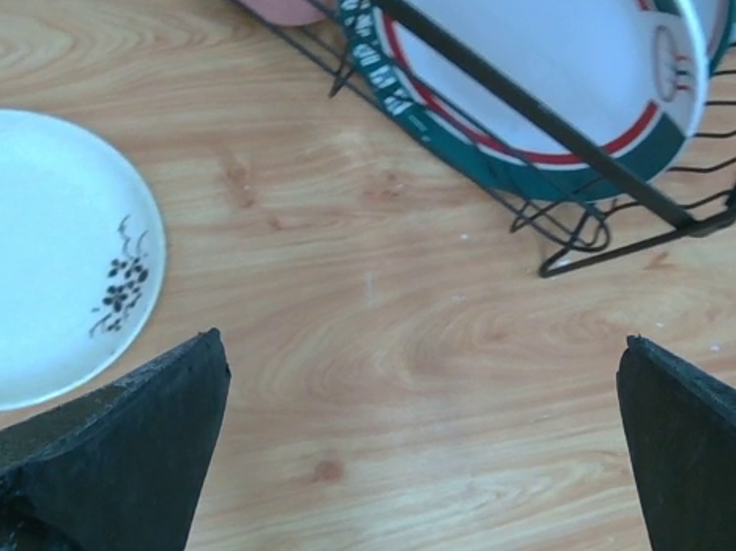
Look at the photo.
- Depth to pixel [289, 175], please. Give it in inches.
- Approx. 16.0 in
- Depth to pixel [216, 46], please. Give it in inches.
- Approx. 16.3 in
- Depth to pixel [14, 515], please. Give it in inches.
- Approx. 3.0 in
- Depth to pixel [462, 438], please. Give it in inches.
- Approx. 15.5 in
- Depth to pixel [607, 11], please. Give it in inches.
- Approx. 11.8 in
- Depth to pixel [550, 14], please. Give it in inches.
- Approx. 12.6 in
